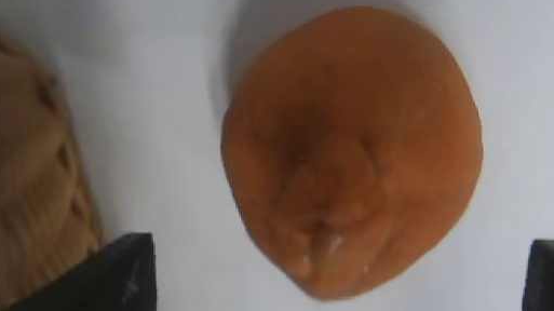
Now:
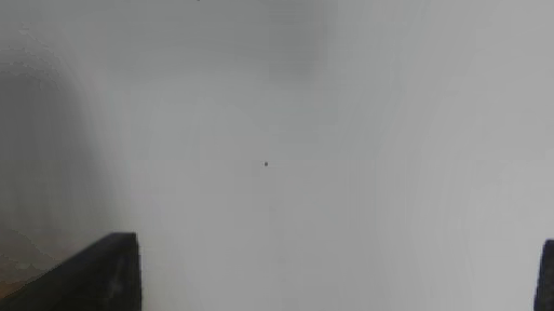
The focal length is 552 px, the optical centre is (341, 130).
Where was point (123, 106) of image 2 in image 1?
out of view
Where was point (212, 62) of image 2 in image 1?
out of view
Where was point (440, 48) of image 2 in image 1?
out of view
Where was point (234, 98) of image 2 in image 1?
out of view
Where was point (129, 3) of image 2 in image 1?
out of view
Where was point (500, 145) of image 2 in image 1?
out of view
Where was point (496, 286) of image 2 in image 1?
out of view
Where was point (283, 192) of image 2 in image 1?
out of view
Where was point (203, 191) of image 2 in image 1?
out of view
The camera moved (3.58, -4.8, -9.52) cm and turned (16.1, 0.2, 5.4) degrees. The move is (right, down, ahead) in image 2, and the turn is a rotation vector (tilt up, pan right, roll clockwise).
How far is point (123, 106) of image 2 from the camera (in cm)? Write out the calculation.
Match in image 1: out of view, so can't triangulate
Depth by eye ≈ 28.5 cm
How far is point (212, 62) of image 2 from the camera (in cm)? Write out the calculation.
Match in image 1: out of view, so can't triangulate
Depth by eye ≈ 28.3 cm
